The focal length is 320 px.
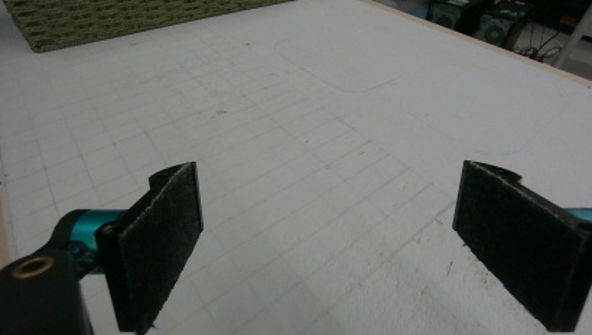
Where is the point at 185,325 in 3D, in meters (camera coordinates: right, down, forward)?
(-0.053, 0.076, 0.151)

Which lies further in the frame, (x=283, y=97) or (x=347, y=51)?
(x=347, y=51)

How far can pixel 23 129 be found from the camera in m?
0.252

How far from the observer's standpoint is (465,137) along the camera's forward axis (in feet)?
0.863

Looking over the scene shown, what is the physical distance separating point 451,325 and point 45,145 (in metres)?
0.298

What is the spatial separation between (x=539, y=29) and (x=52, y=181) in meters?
2.767

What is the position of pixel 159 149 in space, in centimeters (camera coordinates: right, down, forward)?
(-10.5, -1.4, 24.0)

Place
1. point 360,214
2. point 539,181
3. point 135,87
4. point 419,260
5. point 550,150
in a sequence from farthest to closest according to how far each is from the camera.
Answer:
point 135,87 > point 550,150 > point 539,181 > point 360,214 > point 419,260

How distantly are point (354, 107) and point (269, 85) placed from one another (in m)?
0.087

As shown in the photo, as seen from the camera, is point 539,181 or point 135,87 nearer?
point 539,181

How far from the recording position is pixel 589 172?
23.7cm

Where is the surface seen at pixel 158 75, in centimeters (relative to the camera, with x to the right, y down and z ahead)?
(-14.1, -9.4, 31.9)

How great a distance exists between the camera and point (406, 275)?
173 millimetres

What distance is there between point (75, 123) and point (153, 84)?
0.259 feet

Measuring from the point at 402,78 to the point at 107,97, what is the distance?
11.49 inches

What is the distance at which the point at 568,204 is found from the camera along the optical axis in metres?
0.214

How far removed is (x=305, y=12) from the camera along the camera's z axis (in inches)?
18.49

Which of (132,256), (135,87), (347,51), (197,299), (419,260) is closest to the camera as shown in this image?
(132,256)

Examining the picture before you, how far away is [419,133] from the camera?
10.44 inches

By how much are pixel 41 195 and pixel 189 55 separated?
0.213m

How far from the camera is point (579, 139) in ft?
0.876

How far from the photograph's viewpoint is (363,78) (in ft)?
1.079

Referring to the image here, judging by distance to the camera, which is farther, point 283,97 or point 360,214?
point 283,97
